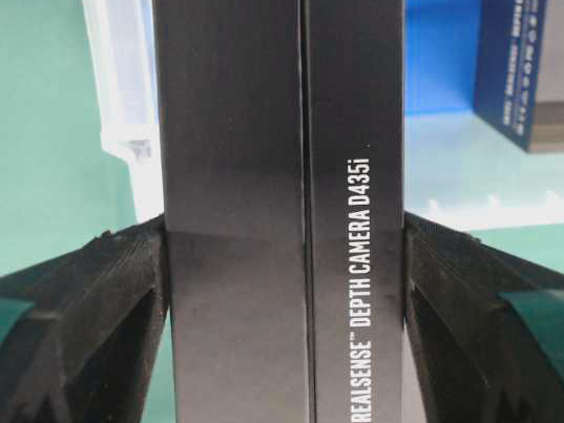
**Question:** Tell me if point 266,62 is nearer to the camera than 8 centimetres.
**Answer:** No.

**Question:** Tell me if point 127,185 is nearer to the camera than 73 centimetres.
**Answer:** Yes.

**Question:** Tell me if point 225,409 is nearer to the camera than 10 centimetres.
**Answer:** No.

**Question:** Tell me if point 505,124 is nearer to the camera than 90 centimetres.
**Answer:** Yes.

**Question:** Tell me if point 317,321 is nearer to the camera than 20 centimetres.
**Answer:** Yes.

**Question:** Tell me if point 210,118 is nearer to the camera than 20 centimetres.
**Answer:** Yes.

